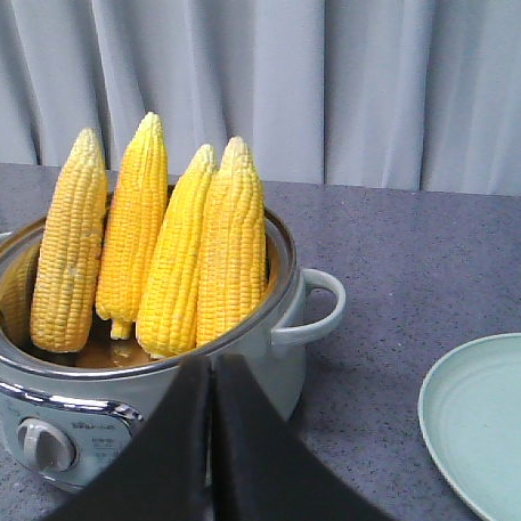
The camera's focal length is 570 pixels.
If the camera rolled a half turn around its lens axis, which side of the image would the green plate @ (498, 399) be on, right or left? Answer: left
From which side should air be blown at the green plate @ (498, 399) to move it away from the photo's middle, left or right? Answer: left
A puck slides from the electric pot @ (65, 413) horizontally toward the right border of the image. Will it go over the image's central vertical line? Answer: yes
